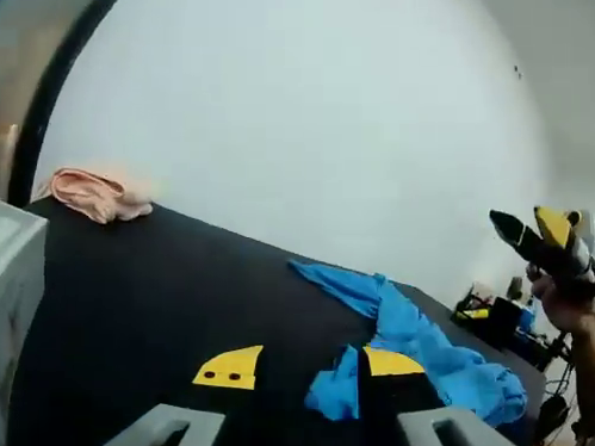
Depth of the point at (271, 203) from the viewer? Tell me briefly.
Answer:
Approximately 63.9 cm.
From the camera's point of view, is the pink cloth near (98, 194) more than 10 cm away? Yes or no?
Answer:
yes
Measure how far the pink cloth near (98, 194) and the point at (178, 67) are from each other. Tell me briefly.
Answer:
I get 36.1 cm.
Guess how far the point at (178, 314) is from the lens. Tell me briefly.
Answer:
21.3 cm, roughly.
